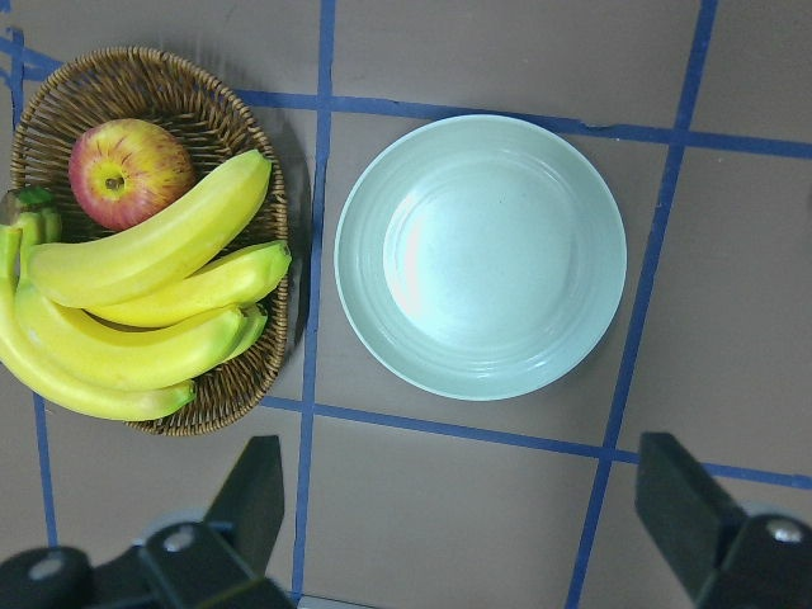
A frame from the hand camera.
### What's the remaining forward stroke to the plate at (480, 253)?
0.268 m

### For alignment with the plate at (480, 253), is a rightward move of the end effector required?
Yes

